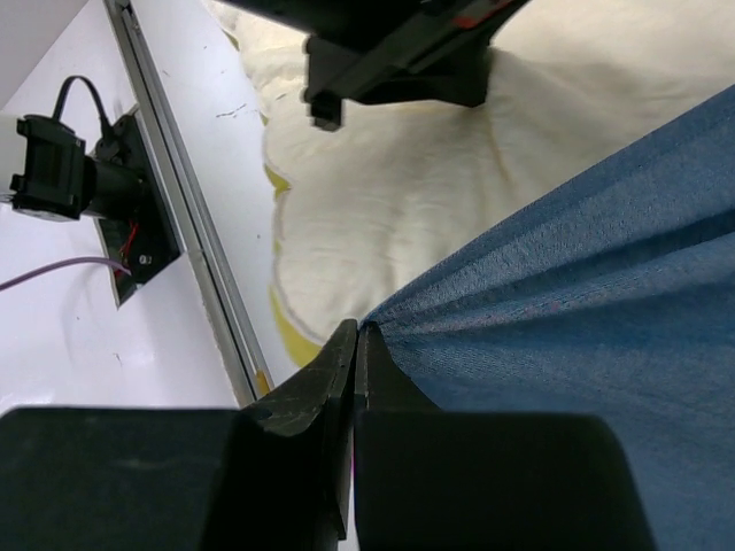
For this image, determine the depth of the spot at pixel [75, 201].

42.6 cm, roughly.

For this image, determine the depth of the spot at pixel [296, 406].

7.7 cm, roughly.

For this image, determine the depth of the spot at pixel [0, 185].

36.7 cm, roughly.

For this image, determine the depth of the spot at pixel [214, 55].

48.3 cm, roughly.

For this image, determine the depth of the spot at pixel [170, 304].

47.7 cm, roughly.

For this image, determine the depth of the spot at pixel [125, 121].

52.8 cm, roughly.

